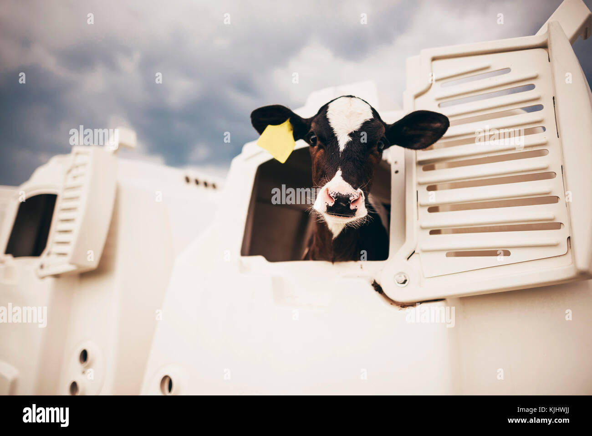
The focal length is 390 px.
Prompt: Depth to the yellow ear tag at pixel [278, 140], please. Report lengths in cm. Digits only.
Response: 74.4

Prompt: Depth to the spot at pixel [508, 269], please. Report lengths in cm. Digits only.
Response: 53.3

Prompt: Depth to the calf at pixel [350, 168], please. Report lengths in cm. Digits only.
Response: 65.7

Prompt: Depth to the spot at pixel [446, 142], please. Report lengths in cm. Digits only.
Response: 63.3

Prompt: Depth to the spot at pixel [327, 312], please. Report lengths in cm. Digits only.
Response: 62.0

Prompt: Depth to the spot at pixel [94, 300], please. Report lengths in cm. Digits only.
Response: 94.7

